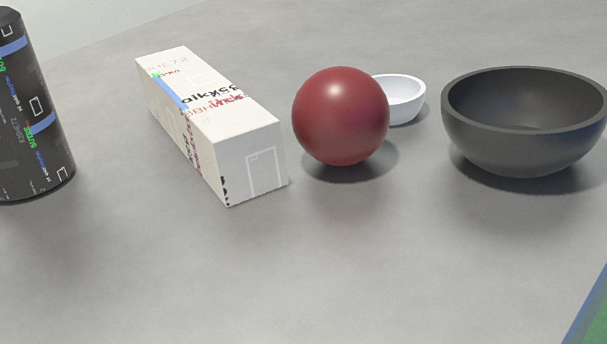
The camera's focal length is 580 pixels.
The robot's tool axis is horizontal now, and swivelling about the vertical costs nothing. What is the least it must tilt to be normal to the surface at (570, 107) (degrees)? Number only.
21

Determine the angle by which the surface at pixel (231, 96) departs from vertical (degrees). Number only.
90

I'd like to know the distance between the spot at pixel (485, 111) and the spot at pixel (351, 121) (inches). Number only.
4.5

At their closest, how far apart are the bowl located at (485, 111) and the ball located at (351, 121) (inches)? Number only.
1.3

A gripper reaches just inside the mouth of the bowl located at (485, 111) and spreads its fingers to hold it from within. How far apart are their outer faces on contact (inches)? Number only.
3.6

